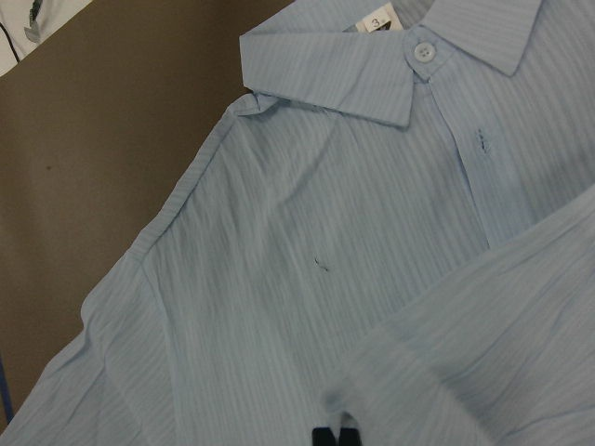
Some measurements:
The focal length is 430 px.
Of the two, the spot at pixel (218, 158) and the spot at pixel (415, 100), which is closest to the camera?
Answer:
the spot at pixel (415, 100)
What's the straight distance from the spot at pixel (218, 39) over to the spot at pixel (209, 365) (mm)? Roughly is fine. Say it as you would aloud.
Answer:
two hundred forty-one millimetres
which one is more distant the spot at pixel (209, 365) or the spot at pixel (84, 255)
Answer:
the spot at pixel (84, 255)
Work out how far the spot at pixel (415, 100) is from the spot at pixel (84, 255). Report lengths in mm. Roughly is fine. Say it as you would aloud.
Answer:
two hundred eighty-seven millimetres
Depth to the spot at pixel (218, 39), please. Report lengths in mm. Roughly is fine. Say it as you would aloud.
Answer:
three hundred twenty-six millimetres
Find the distance between the spot at pixel (33, 373) and the camera. Report lengths in mm. Roughly is fine. Say it as you would aloud.
Answer:
three hundred sixty-nine millimetres
Depth estimate for the spot at pixel (99, 202), please. Report lengths in mm. Roughly is fine. Say it as you would aloud.
Answer:
three hundred fifty-seven millimetres
Estimate how far the spot at pixel (218, 158) lies from the spot at pixel (99, 202) in the physical scene. Report lengths in mm. Roughly is fine. Say it as you would aloud.
Answer:
one hundred nineteen millimetres
